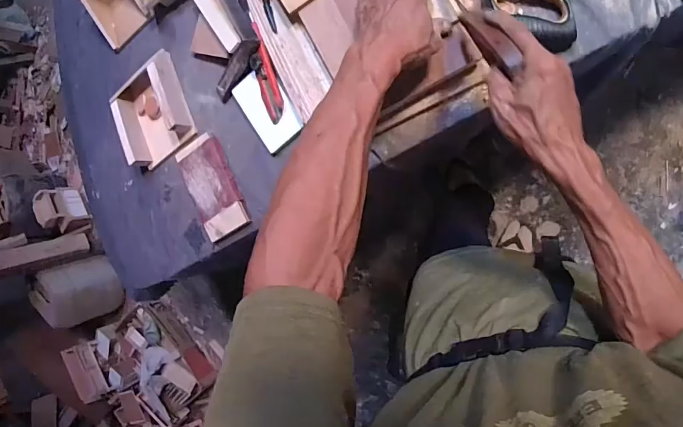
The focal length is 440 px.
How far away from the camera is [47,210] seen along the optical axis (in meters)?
1.69

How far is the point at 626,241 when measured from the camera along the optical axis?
0.29m

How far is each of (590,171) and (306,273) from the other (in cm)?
23.5

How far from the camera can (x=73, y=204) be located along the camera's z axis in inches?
74.88

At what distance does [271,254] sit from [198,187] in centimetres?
36.8

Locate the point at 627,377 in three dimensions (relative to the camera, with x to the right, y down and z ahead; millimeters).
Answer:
(184, 123, 236)

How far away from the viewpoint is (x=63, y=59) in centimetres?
79.3

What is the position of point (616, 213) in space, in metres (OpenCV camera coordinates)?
(0.215, 0.007, 0.296)

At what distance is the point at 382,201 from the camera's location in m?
1.39

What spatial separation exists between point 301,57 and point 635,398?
506 mm

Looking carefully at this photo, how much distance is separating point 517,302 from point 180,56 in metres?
0.59

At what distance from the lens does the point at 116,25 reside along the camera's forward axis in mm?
658

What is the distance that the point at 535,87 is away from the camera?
0.30 meters

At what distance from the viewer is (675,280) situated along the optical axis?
11.02 inches

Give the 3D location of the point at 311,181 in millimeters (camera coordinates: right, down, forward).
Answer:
(-22, -22, 310)

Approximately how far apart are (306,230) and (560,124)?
0.21 m

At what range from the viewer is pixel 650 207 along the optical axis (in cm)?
109.3
